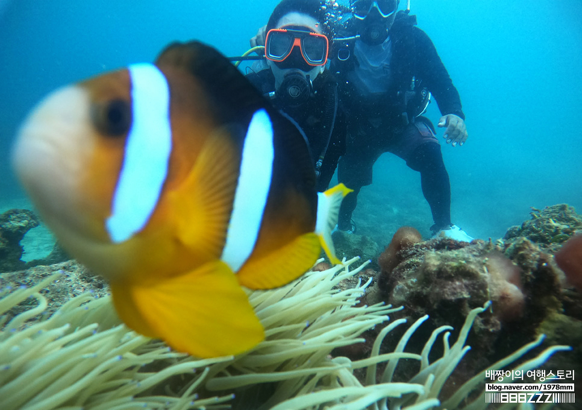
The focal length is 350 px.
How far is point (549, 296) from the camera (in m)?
0.386
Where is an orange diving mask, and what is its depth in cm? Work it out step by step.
Pixel: (297, 39)
Edge pixels: (265, 41), (328, 49)
Size in the image = sqrt((328 - 265)**2 + (49 - 41)**2) = 64 px
Actual size ~ 16.5 cm
Depth = focal length * actual size / size in the image = 350 * 16.5 / 64 = 90.2 cm
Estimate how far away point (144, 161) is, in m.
0.192
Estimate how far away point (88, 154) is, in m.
0.183
